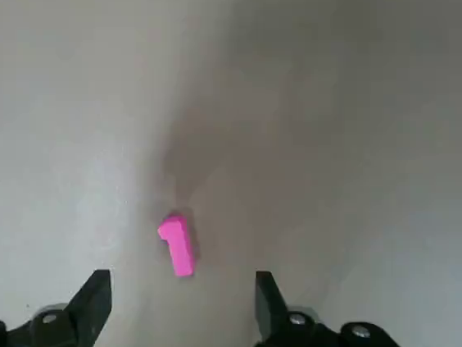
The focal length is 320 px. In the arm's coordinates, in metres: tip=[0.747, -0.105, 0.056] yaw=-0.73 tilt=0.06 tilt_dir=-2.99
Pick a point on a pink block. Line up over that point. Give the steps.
Pink block: at (173, 230)
Spot straight below the gripper: (193, 240)
Gap right in the image ≈ -0.011 m
Gap up in the image ≈ 0.010 m
Image right, in the arm's axes = (cos(yaw), sin(yaw)) = (cos(-0.73), sin(-0.73)) = (0.745, -0.667)
Image up, in the arm's axes = (-sin(yaw), cos(yaw)) = (0.667, 0.745)
Move = gap right × image right + gap up × image up = -0.011 × (0.745, -0.667) + 0.010 × (0.667, 0.745) = (-0.002, 0.015) m
Target = tip + move = (0.747, -0.105) + (-0.002, 0.015) = (0.745, -0.090) m
Distance to move = √((-0.002)² + 0.015²) = 0.015 m
Lined up before moving (within 0.02 m)? 0.015 < 0.02, so yes
